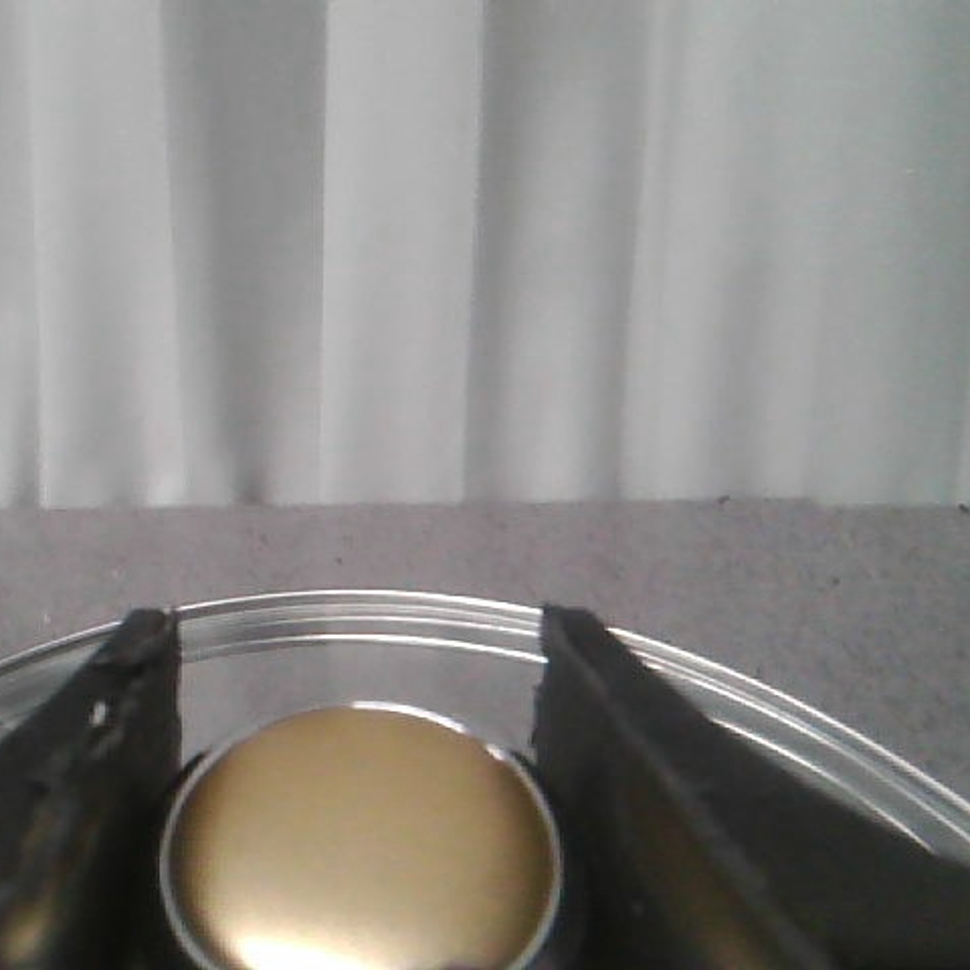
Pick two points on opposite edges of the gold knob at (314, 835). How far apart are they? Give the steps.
Physical size ≈ 3.5 cm
Opposite edges: (162, 835), (558, 835)
Size in pixels = 558 - 162 = 396 px
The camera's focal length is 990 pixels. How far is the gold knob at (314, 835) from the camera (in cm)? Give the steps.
Distance = focal length * physical size / size in pixels = 990 * 3.5 / 396 = 8.8 cm
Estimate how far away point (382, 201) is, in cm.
55.6
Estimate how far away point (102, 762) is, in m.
0.09
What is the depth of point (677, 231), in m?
0.55
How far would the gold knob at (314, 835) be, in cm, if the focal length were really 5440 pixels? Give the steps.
Distance = focal length * physical size / size in pixels = 5440 * 3.5 / 396 = 48.1 cm
